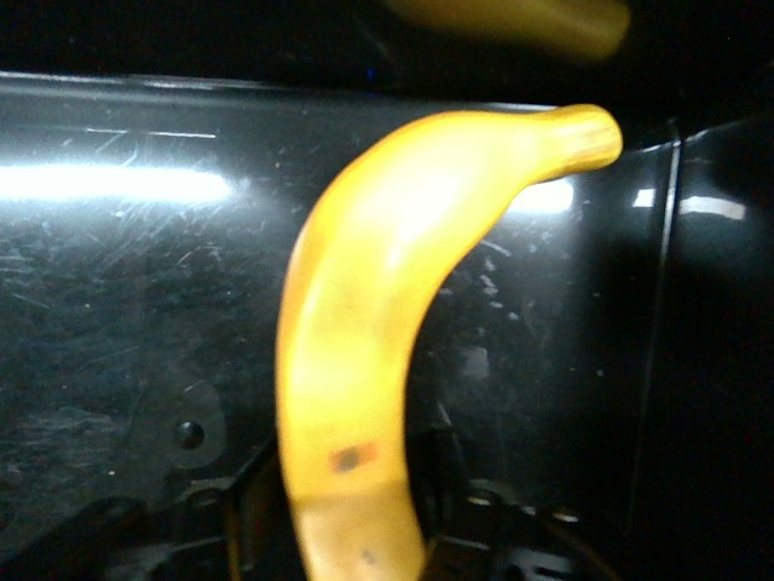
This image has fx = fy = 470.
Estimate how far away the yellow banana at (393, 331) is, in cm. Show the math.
Physical size ≈ 12.1 cm
Endpoints: (297, 535), (498, 112)
Size in pixels = √((498 - 297)² + (535 - 112)²) = 468 px
Distance from the camera = focal length · physical size / size in pixels = 470 · 12.1 / 468 = 12.2 cm
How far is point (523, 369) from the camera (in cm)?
14.9
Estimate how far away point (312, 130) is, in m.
0.139
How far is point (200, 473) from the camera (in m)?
0.152
